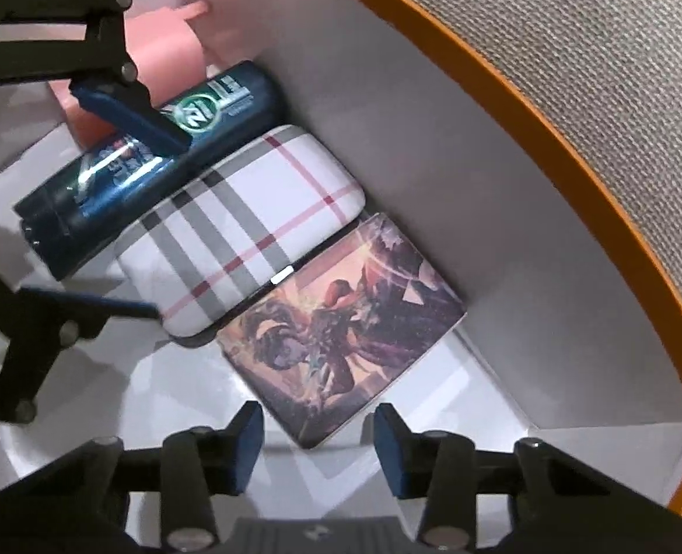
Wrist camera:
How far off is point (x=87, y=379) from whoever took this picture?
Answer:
Approx. 6 inches.
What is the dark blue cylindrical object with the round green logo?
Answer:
A bottle with a dark cap
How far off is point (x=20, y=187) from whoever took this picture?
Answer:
Approx. 7 inches.
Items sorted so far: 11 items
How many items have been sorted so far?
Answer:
So far, 11 items have been sorted.
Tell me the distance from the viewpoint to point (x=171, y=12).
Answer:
Approx. 7 inches.
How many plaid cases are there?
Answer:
There is one plaid case.
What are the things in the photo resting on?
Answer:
The white bottom of a bin
